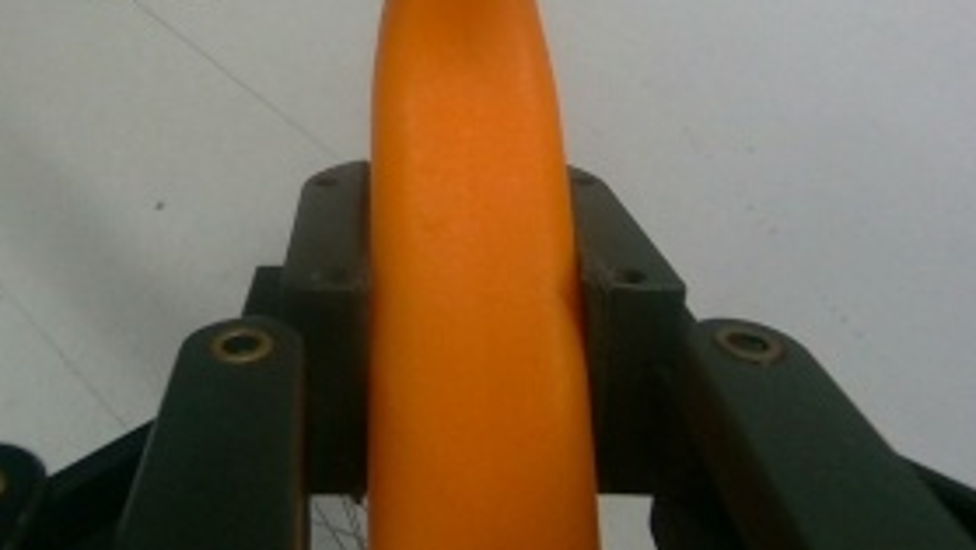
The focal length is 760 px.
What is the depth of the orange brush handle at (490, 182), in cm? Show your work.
True size ≈ 2.3 cm
Edges: (372, 182), (568, 182)
Size in the image = 568 - 372 = 196 px
Distance from the camera = focal length · true size / size in the image = 760 · 2.3 / 196 = 8.9 cm
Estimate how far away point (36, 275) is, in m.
0.20
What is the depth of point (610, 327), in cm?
7.8
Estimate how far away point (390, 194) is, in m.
0.09
